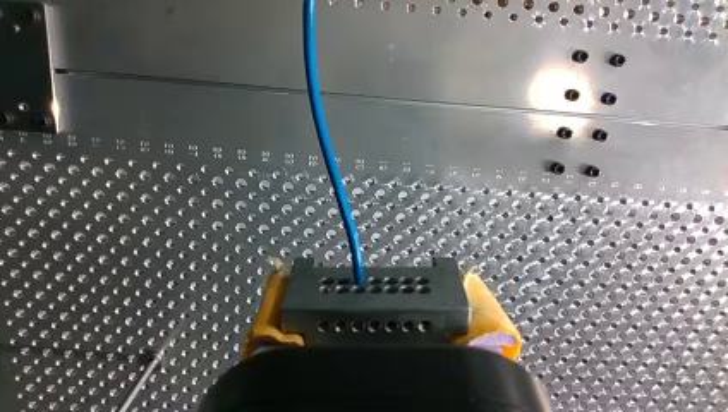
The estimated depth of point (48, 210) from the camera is 0.448 m.
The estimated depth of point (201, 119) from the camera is 0.425 m.
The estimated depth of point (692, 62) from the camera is 0.414 m.
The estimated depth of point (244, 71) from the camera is 0.413 m.
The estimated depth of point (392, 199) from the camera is 0.448 m.
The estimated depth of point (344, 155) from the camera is 0.435 m.
